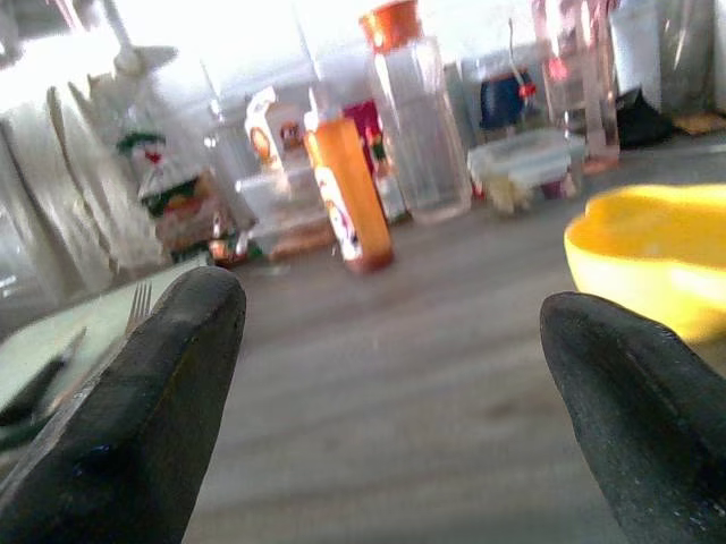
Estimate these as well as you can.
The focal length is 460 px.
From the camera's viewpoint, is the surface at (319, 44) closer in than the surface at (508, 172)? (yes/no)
No

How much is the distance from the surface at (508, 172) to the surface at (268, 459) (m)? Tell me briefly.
approx 0.343 metres

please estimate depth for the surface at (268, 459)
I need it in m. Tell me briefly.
Roughly 0.255 metres.

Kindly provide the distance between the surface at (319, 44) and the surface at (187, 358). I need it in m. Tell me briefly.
About 0.780 metres, straight-line.

